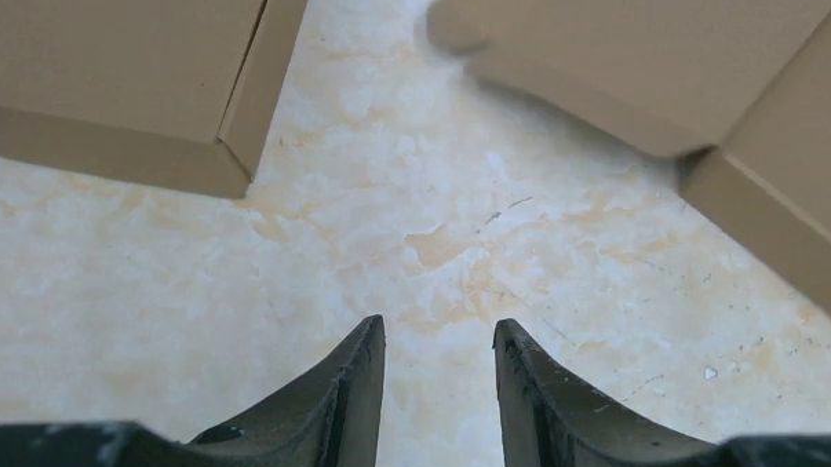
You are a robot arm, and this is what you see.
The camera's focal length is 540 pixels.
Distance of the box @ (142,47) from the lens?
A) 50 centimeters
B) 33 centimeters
B) 33 centimeters
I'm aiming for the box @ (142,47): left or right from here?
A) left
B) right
A) left
